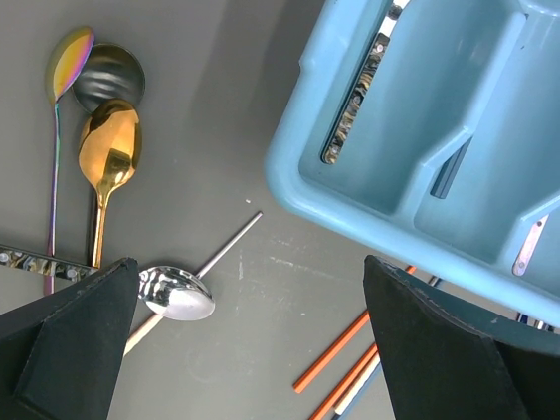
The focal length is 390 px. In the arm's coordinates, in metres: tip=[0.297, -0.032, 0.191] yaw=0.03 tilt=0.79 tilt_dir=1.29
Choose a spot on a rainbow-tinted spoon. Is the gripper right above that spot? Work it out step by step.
Rainbow-tinted spoon: pixel (68, 58)
Spot straight below the gripper: (189, 212)
Gap right in the picture ≈ -0.081 m
Gap up in the picture ≈ 0.108 m
Picture right, in the arm's axes = (cos(yaw), sin(yaw)) = (cos(0.03), sin(0.03)) = (1.000, 0.030)
Picture up, in the arm's axes = (-sin(yaw), cos(yaw)) = (-0.030, 1.000)
Move = gap right × picture right + gap up × picture up = -0.081 × (1.000, 0.030) + 0.108 × (-0.030, 1.000) = (-0.084, 0.106) m
New position = tip + move = (0.297, -0.032) + (-0.084, 0.106) = (0.213, 0.074) m
Length of the move = √((-0.084)² + 0.106²) = 0.135 m
Lined up (within 0.02 m)? 0.135 ≥ 0.02, so no
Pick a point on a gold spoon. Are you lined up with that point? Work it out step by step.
Gold spoon: pixel (109, 137)
Spot straight below the gripper: (189, 212)
Gap right in the picture ≈ -0.057 m
Gap up in the picture ≈ 0.059 m
Picture right, in the arm's axes = (cos(yaw), sin(yaw)) = (cos(0.03), sin(0.03)) = (1.000, 0.030)
Picture up, in the arm's axes = (-sin(yaw), cos(yaw)) = (-0.030, 1.000)
Move = gap right × picture right + gap up × picture up = -0.057 × (1.000, 0.030) + 0.059 × (-0.030, 1.000) = (-0.059, 0.057) m
New position = tip + move = (0.297, -0.032) + (-0.059, 0.057) = (0.238, 0.025) m
Length of the move = √((-0.059)² + 0.057²) = 0.082 m
Lined up (within 0.02 m)? 0.082 ≥ 0.02, so no
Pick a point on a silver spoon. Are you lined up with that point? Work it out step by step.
Silver spoon: pixel (174, 292)
Spot straight below the gripper: (189, 212)
Gap right in the picture ≈ -0.015 m
Gap up in the picture ≈ -0.059 m
Picture right, in the arm's axes = (cos(yaw), sin(yaw)) = (cos(0.03), sin(0.03)) = (1.000, 0.030)
Picture up, in the arm's axes = (-sin(yaw), cos(yaw)) = (-0.030, 1.000)
Move = gap right × picture right + gap up × picture up = -0.015 × (1.000, 0.030) + (-0.059) × (-0.030, 1.000) = (-0.013, -0.059) m
New position = tip + move = (0.297, -0.032) + (-0.013, -0.059) = (0.284, -0.091) m
Length of the move = √((-0.013)² + (-0.059)²) = 0.060 m
Lined up (within 0.02 m)? 0.060 ≥ 0.02, so no
